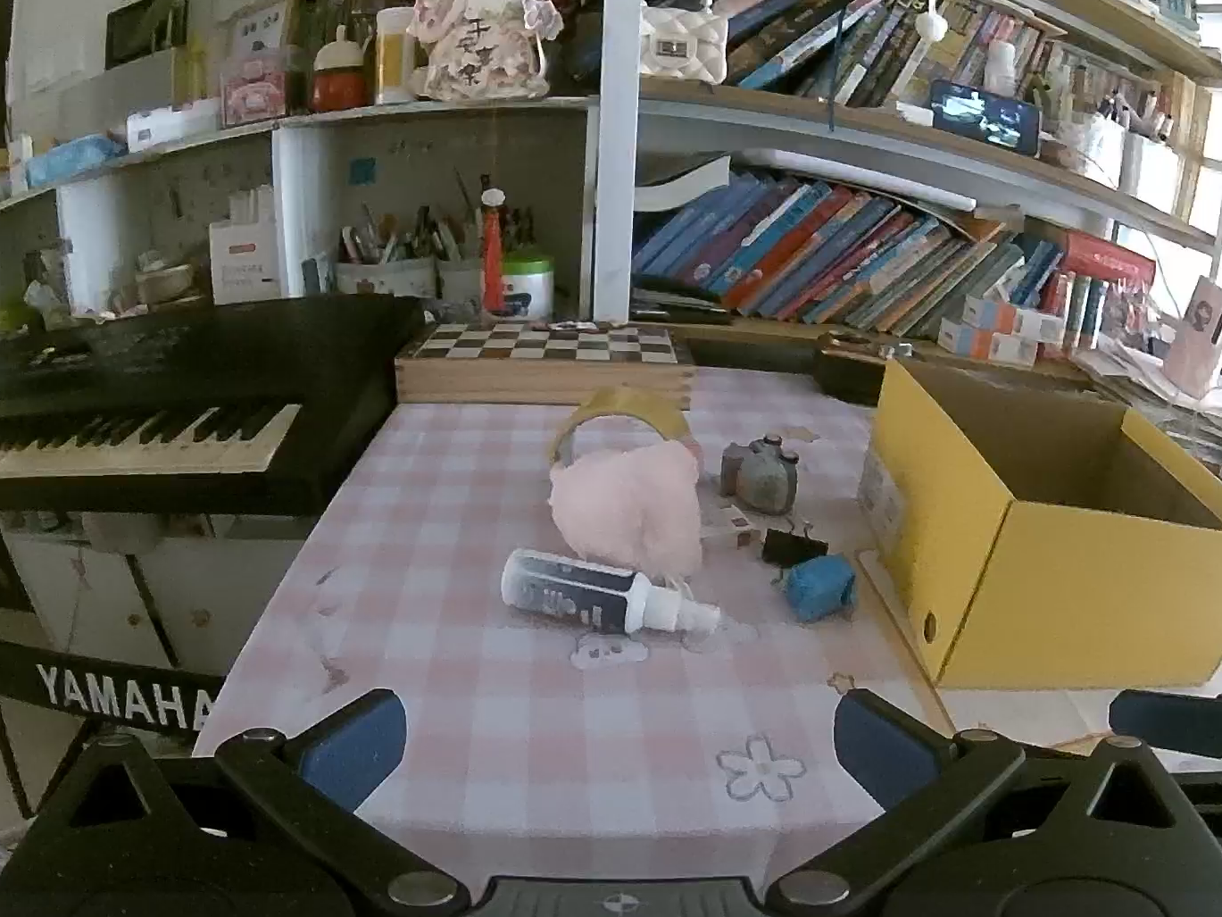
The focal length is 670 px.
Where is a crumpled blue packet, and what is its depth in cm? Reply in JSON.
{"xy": [817, 588], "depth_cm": 36.9}
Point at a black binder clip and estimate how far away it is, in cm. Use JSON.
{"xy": [792, 546], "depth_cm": 41.6}
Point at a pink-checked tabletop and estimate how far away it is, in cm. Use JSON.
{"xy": [500, 729], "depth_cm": 29.8}
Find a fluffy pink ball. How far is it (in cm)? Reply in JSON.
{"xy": [629, 506], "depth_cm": 36.4}
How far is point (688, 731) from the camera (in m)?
0.304
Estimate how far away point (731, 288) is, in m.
0.794
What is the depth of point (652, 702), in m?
0.320
